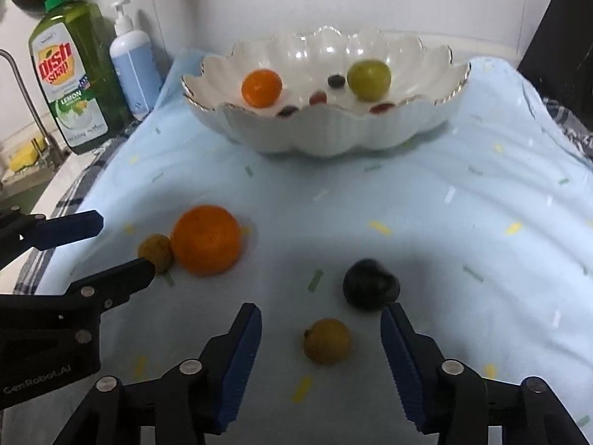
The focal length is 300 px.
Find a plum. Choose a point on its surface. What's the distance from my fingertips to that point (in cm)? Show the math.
Where the fingertips would meet: pixel (323, 311), depth ~ 12.9 cm
Plum: pixel (370, 283), depth ~ 14.7 cm
Ahead = object depth - fingertip depth = 14.7 - 12.9 = 1.8 cm
Right of the fingertips ~ 2.4 cm
Down from the fingertips ~ -0.9 cm
Distance = sqrt(ahead**2 + right**2 + down**2) = sqrt(1.8**2 + 2.4**2 + (-0.9)**2) = 3.1 cm
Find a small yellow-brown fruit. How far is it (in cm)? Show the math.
Pixel: (327, 339)
Opposite edges: (302, 342), (352, 342)
Size in pixels = 352 - 302 = 50 px
Real size ~ 2.3 cm
Distance = focal length * real size / size in pixels = 300 * 2.3 / 50 = 13.8 cm
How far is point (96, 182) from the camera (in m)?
0.25
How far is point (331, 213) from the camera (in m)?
0.21
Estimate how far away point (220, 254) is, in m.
0.17
